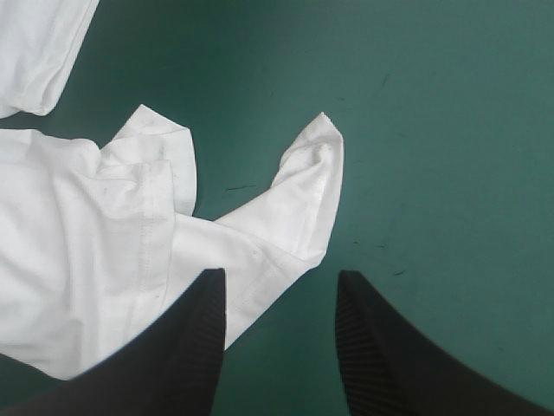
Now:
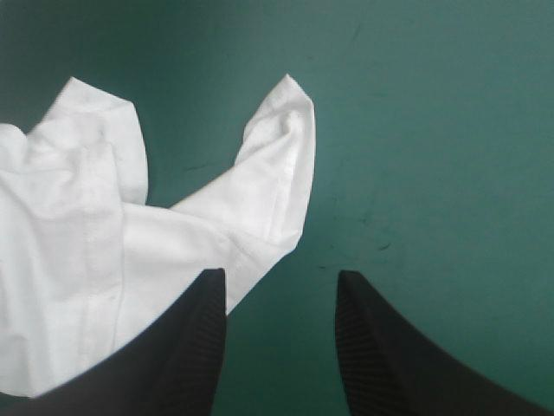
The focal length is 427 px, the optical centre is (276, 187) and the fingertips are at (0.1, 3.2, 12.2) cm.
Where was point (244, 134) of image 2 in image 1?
[281, 162]
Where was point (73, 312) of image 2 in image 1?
[123, 306]
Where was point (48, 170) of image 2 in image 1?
[117, 179]
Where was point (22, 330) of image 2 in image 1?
[79, 317]
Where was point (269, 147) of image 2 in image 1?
[302, 174]
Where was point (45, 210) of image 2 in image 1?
[113, 211]
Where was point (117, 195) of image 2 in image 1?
[171, 205]
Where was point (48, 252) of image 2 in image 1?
[109, 249]
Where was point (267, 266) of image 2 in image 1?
[294, 278]
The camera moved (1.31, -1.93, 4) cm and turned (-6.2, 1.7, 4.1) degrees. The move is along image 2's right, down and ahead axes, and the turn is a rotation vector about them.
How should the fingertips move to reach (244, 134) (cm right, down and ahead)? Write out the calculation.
Same point in image 1: (281, 162)
Lens distortion: small
Without the rotation = (281, 162) rotated by (6.2, -1.7, -4.1) degrees = (265, 115)
Parallax in x = 265 - 244 = 21 px
Pixels from centre = 265 - 276 = -11 px
Depth = (focal length · move right - pixels from centre · move ahead) / parallax = (427 · 1.31 - (-11) · 4) / 21 = (559.37 - (-44)) / 21 = 603.37 / 21 = 28.7 cm
Right of the camera = (x - centre x) · depth / focal length = (244 - 276) · 28.7 / 427 = -2.2 cm
Down from the camera = (y - centre y) · depth / focal length = (134 - 187) · 28.7 / 427 = -3.6 cm
From the fingertips = (right, down, depth) - fingertips = (-2.2, -3.6, 28.7) - (0.1, 3.2, 12.2) = (-2.3, -6.8, 16.5) cm
Between the fingers? no
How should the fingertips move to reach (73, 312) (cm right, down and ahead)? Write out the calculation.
Same point in image 1: (123, 306)
Lens distortion: small
Without the rotation = (123, 306) rotated by (6.2, -1.7, -4.1) degrees = (120, 269)
Parallax in x = 120 - 73 = 47 px
Pixels from centre = 120 - 276 = -156 px
Depth = (focal length · move right - pixels from centre · move ahead) / parallax = (427 · 1.31 - (-156) · 4) / 47 = (559.37 - (-624)) / 47 = 1183.37 / 47 = 25.2 cm
Right of the camera ≈ -11.8 cm
Down from the camera ≈ 7.2 cm
From the fingertips = (right, down, depth) - fingertips = (-11.8, 7.2, 25.2) - (0.1, 3.2, 12.2) = (-11.9, 4.0, 13.0) cm
Between the fingers? no
